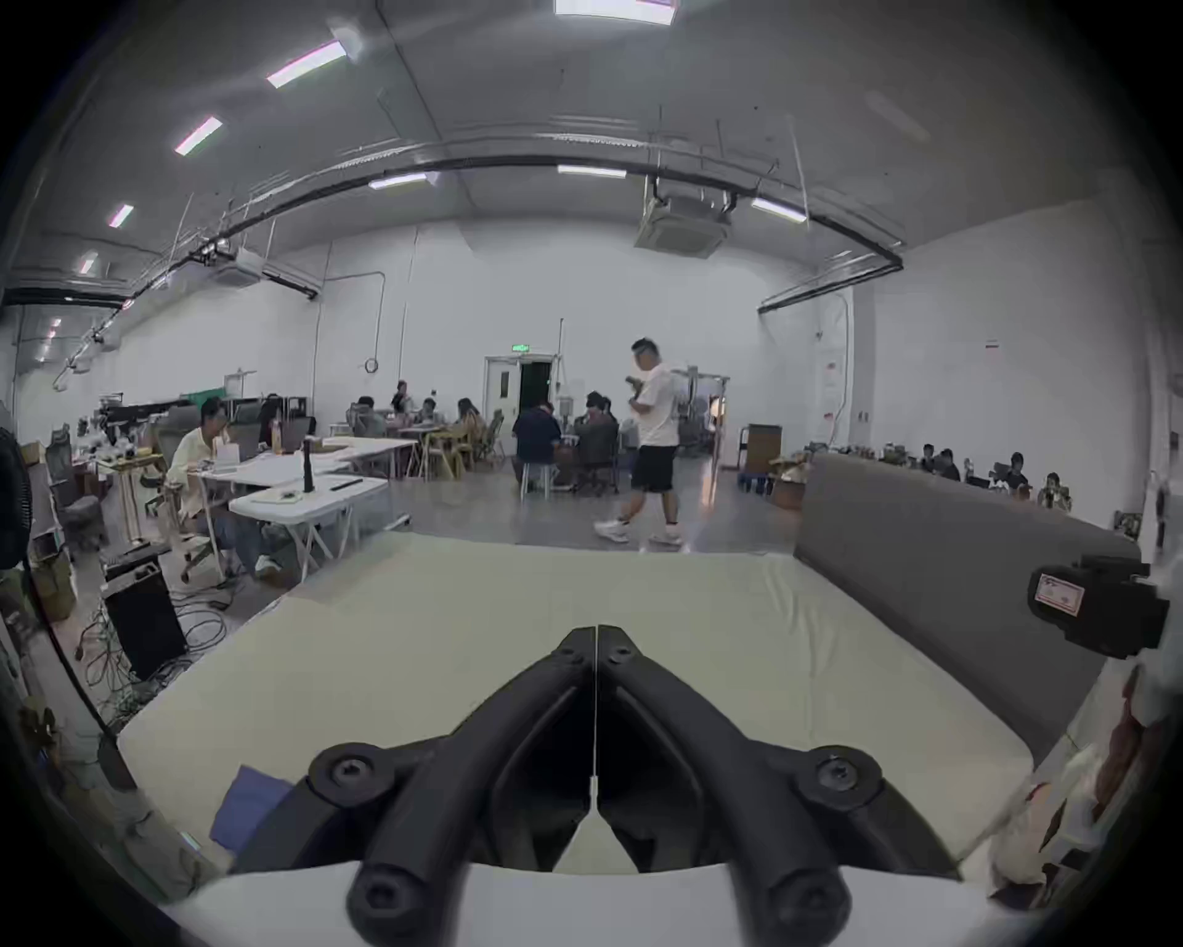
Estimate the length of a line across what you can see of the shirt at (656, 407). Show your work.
Physical size ≈ 64.5 cm
Edge pixels: (655, 366), (657, 446)
Size in the image = √((657 − 655)² + (446 − 366)²) = 80 px
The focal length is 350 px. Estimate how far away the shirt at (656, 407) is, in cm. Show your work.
Depth = focal length × physical size / size in the image = 350 × 64.5 / 80 = 282.2 cm
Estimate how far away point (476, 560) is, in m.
1.301
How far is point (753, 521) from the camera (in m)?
3.897
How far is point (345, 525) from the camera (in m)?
1.216
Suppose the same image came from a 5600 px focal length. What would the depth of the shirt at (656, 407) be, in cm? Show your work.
Depth = focal length × physical size / size in the image = 5600 × 64.5 / 80 = 4515.0 cm
